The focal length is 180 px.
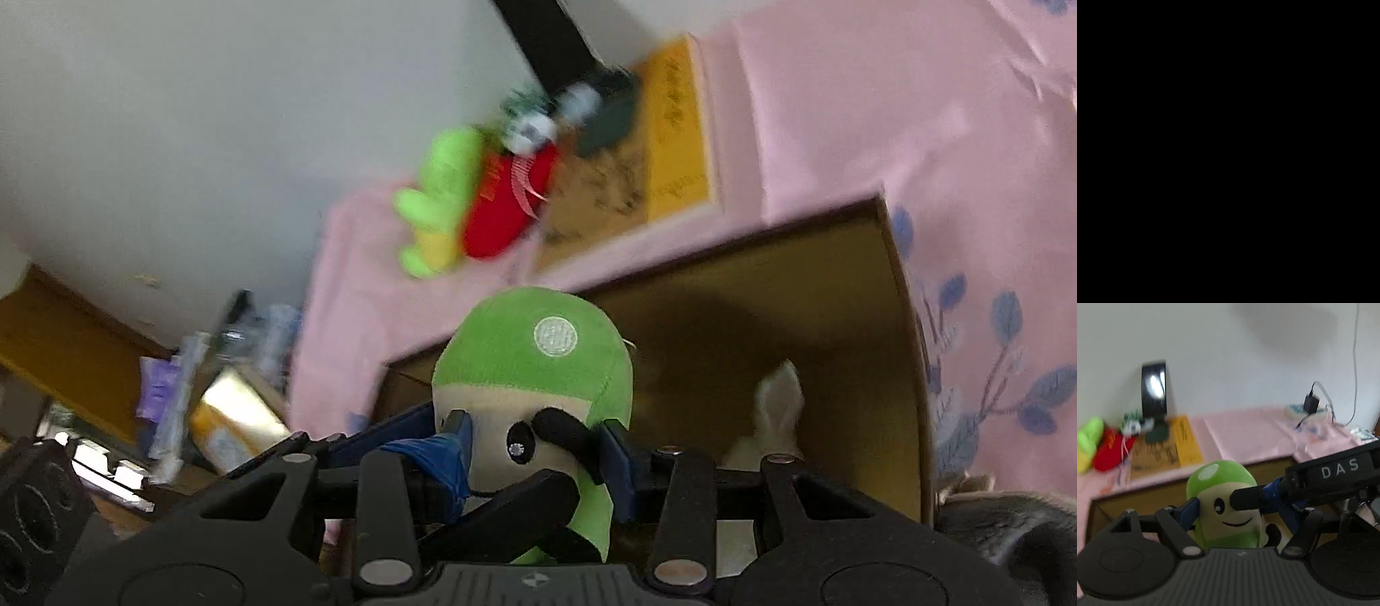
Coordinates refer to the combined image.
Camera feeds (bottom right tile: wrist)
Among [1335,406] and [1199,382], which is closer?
[1199,382]

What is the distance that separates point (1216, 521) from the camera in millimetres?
129

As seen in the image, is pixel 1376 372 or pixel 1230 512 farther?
pixel 1376 372

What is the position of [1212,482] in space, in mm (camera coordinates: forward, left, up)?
(139, 14, -23)

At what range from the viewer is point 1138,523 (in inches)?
2.94

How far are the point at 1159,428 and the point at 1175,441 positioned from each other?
85mm

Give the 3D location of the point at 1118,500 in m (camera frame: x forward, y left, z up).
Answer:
(0.192, 0.148, -0.060)

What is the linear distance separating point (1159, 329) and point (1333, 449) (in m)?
0.607

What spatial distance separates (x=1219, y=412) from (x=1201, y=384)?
0.405 feet

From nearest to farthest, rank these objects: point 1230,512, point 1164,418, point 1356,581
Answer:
point 1356,581
point 1230,512
point 1164,418

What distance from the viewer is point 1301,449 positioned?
442 mm

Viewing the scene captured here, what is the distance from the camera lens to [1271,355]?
0.507 meters

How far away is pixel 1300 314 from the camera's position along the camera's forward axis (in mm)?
422

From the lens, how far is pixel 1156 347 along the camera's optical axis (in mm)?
385

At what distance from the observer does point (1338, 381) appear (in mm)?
664

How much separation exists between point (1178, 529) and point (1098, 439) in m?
0.481

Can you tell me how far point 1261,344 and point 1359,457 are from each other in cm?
54.7

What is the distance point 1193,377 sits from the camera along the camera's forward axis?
0.481 meters

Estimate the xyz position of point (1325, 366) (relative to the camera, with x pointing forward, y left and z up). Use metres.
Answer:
(0.589, -0.408, 0.386)

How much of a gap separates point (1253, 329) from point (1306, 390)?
0.345 meters

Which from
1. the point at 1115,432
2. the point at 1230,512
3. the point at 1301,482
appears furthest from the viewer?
the point at 1115,432

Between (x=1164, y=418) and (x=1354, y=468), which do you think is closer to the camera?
(x=1354, y=468)

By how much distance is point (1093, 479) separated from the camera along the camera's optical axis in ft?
1.092
